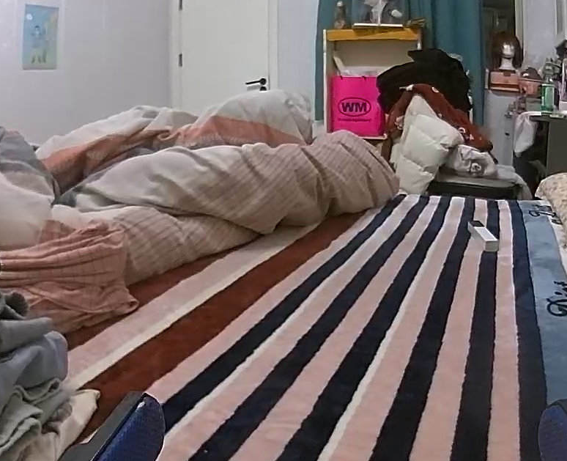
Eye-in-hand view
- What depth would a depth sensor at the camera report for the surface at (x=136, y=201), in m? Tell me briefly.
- About 0.78m.
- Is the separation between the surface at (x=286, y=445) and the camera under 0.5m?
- Yes
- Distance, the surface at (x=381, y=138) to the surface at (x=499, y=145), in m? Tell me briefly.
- Close to 0.83m.
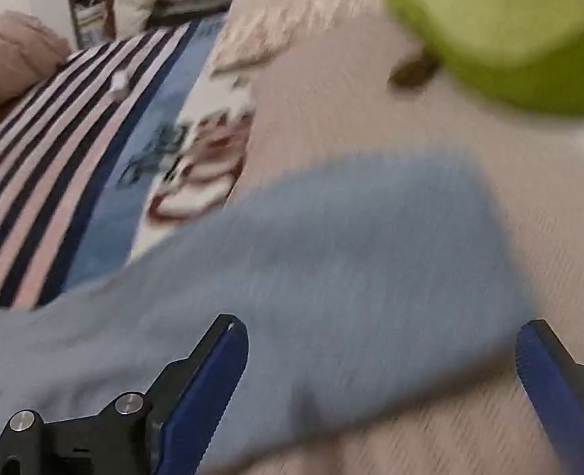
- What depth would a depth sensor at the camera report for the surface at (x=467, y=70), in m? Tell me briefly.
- About 0.30m.
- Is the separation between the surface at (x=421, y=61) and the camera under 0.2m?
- No
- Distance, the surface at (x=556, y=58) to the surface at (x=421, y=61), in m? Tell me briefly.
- Close to 0.14m.
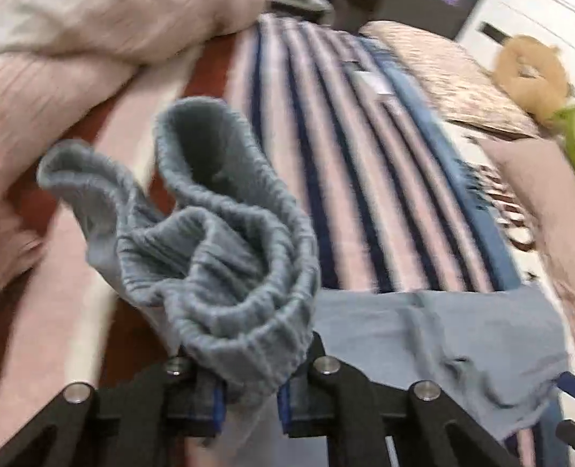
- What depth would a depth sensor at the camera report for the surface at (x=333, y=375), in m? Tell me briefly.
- About 0.08m.
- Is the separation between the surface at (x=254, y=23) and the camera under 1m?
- Yes
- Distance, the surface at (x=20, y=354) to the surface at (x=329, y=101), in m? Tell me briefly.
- Close to 0.59m.
